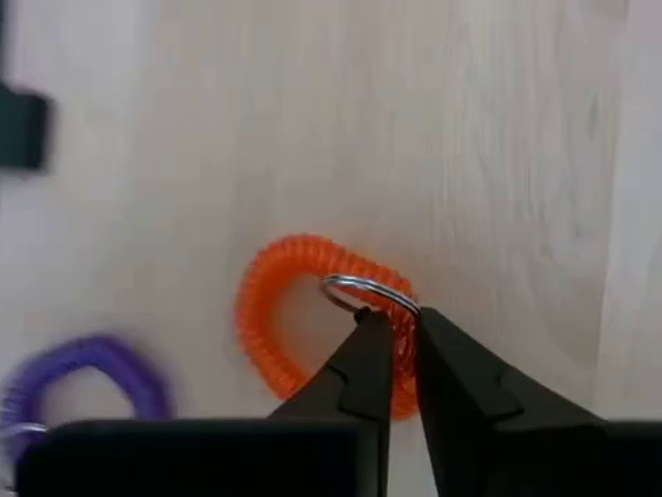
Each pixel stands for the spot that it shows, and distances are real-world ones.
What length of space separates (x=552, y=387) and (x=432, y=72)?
92mm

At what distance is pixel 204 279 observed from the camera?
134mm

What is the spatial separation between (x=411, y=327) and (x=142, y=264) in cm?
8.5

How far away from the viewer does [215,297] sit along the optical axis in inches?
5.24

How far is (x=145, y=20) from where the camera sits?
138mm

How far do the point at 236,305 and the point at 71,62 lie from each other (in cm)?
9.3

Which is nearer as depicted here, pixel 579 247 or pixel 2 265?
pixel 579 247

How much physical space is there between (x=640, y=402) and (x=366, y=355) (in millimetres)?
85

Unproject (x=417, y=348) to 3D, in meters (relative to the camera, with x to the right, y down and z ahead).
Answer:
(0.018, 0.021, 0.092)

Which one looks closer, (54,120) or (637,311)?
(637,311)

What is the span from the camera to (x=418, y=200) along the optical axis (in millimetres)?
122

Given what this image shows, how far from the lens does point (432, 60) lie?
0.122 metres

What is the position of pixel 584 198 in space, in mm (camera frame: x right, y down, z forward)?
(68, -13, 114)

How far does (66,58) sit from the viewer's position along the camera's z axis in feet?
0.468

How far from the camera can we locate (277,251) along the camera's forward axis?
4.73 inches

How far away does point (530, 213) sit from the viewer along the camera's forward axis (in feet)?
0.384

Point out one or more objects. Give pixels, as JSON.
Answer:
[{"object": "orange coiled plastic ring", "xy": [288, 325]}, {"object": "purple coiled ring", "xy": [77, 380]}]
